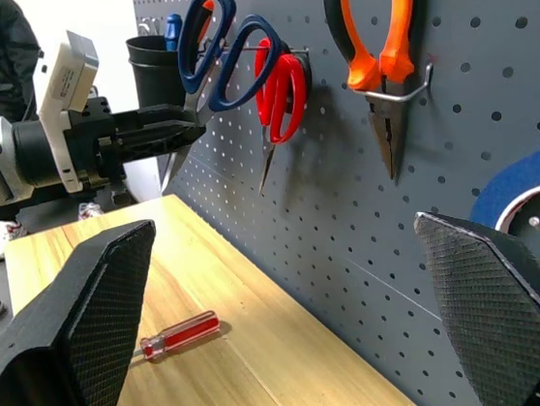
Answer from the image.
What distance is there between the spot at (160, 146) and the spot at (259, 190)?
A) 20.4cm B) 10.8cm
A) 20.4cm
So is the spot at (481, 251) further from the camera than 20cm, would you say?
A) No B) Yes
A) No
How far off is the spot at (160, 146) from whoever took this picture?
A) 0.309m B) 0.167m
A) 0.309m
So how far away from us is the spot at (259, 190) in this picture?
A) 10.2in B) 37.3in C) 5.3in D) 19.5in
D) 19.5in
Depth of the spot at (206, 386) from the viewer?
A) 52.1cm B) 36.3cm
B) 36.3cm
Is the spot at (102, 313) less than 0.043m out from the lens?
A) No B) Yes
A) No
